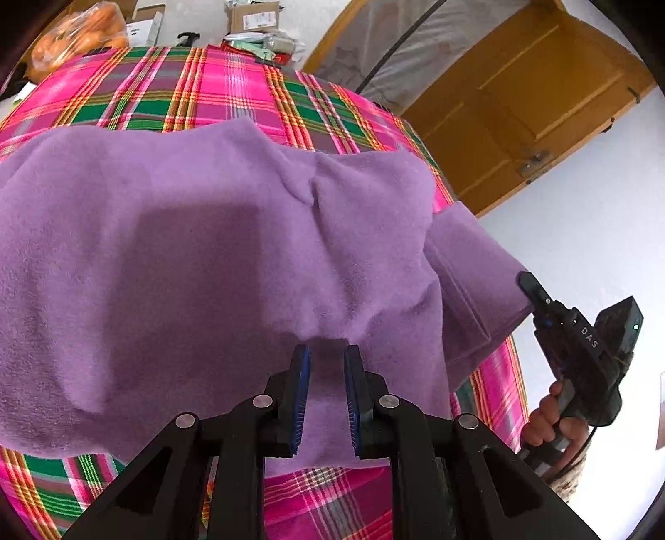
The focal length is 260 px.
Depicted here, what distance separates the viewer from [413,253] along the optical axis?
0.485ft

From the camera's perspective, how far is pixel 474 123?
984mm

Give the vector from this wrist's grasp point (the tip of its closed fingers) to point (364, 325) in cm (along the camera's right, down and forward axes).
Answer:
(1.8, -1.4, 0.6)

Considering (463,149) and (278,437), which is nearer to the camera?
(278,437)

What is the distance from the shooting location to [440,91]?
119.3cm

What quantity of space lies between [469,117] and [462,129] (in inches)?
3.50

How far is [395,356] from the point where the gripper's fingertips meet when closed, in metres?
0.04

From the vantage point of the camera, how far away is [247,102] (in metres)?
0.23

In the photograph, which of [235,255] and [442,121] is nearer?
[235,255]

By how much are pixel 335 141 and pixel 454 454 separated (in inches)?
12.71

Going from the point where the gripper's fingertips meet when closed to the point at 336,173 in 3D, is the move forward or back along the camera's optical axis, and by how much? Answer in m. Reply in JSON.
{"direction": "forward", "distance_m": 0.028}

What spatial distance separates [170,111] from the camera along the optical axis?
171mm

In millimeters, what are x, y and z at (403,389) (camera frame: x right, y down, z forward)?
(42, 59, 135)

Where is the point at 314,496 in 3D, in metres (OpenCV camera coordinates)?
(-0.010, 0.130, 0.118)

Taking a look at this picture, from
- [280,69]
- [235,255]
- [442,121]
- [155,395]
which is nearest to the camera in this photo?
[155,395]

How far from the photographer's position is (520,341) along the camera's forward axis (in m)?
1.02

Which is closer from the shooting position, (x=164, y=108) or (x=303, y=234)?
(x=303, y=234)

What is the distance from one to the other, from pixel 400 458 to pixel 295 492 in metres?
0.11

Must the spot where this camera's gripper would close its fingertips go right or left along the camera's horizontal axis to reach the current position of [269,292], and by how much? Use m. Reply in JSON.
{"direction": "left", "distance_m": 0.031}

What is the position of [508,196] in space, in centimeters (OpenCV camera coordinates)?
(76.0, -38.3, 86.2)

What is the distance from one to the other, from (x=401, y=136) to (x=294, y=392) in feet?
1.64

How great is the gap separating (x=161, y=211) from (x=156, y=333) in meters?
0.07

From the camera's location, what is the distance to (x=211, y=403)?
0.333ft

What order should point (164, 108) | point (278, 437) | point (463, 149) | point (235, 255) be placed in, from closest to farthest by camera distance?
point (278, 437)
point (235, 255)
point (164, 108)
point (463, 149)

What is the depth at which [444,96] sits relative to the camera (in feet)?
3.82

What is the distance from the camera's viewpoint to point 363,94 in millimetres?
1348
